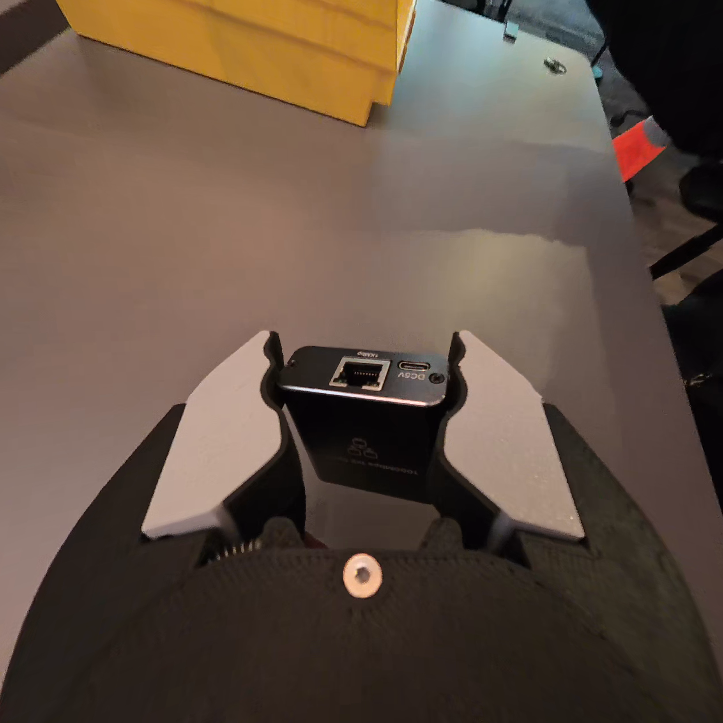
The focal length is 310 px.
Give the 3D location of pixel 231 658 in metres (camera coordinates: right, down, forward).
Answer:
(-0.017, 0.039, 0.042)

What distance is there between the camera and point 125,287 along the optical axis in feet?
0.63

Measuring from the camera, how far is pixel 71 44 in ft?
0.89

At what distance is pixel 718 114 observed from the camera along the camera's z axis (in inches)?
9.54

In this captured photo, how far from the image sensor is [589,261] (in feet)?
0.93

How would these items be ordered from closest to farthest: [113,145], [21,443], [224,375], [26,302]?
[224,375]
[21,443]
[26,302]
[113,145]

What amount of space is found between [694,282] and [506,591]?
7.071 ft

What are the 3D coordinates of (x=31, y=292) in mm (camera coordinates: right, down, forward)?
(-189, -40, 182)

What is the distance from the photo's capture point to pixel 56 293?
0.18 metres

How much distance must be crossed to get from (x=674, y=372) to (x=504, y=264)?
159 mm

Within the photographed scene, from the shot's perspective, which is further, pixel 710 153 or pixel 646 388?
pixel 710 153

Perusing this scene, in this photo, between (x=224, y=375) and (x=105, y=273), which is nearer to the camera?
(x=224, y=375)

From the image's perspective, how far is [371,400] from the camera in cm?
8.9

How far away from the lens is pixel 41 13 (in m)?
0.28

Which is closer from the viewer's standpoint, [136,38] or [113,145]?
[113,145]

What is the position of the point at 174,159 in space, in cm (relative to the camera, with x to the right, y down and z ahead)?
(-14.3, -15.5, 24.1)

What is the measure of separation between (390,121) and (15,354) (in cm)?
35.1

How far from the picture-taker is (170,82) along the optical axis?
0.902ft

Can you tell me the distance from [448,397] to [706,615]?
0.24 m

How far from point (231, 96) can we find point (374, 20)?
0.14 meters

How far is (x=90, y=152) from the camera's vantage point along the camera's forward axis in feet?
0.75

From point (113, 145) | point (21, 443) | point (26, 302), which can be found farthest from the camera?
point (113, 145)

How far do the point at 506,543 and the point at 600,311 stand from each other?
0.28 m
